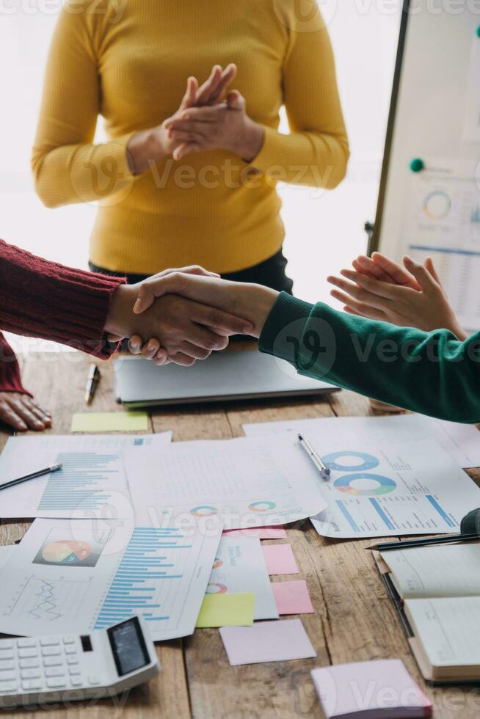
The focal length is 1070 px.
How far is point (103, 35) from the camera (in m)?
1.671
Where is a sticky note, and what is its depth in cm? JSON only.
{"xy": [266, 642], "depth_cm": 105.8}
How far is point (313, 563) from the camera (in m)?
1.156
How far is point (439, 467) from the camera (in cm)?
131.4
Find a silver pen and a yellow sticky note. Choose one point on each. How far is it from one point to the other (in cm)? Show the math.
Silver pen: pixel (314, 458), depth ≈ 131.9 cm
Yellow sticky note: pixel (110, 422), depth ≈ 143.1 cm
Gap in the image plane ≈ 26.7 cm
Depth gap = 143.1 - 131.9 = 11.2 cm
Total distance = √(gap in the image plane² + depth gap²) = √(26.7² + 11.2²) = 29.0 cm
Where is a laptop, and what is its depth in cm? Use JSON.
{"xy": [211, 379], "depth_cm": 151.5}
